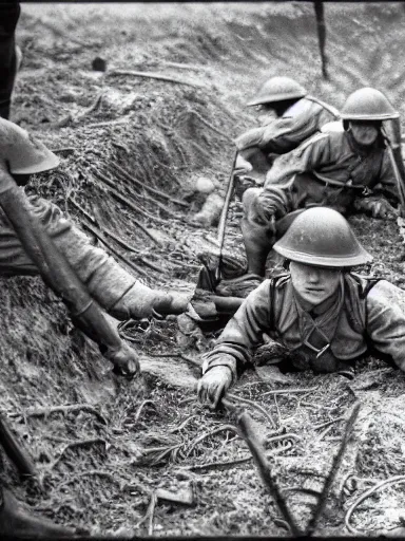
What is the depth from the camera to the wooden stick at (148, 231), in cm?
838.3
